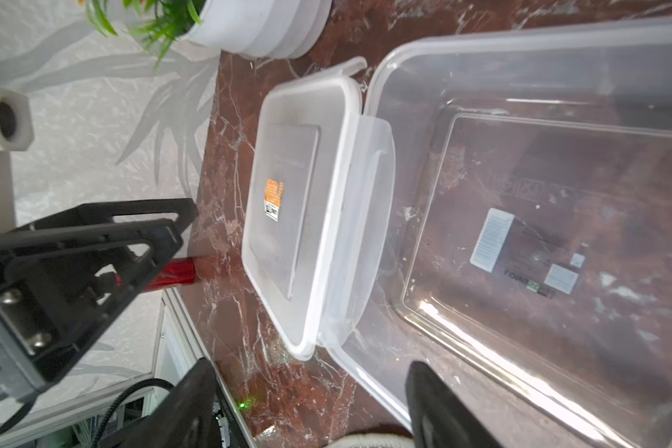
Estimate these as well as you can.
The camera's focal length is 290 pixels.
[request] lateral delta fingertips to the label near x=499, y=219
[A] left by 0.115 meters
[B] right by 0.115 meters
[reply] B
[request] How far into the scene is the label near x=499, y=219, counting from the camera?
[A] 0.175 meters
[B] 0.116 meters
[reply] A
